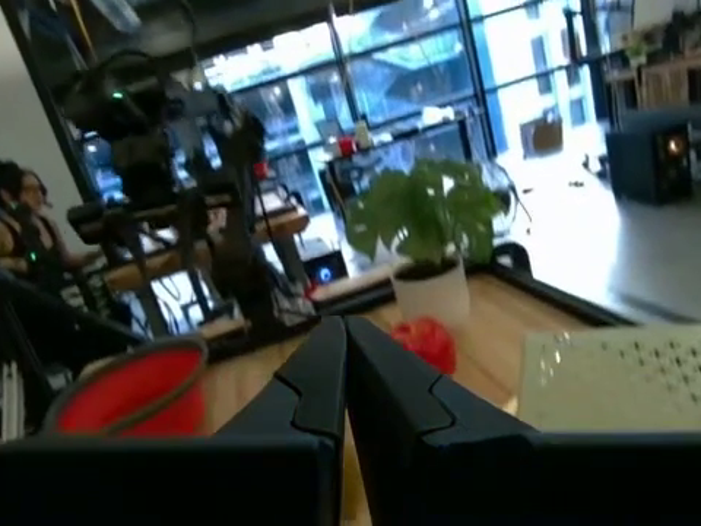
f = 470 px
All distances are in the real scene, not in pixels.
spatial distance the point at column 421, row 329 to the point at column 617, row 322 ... 8.3 inches
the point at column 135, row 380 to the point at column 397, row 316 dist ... 15.0 inches
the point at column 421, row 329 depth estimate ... 20.3 inches
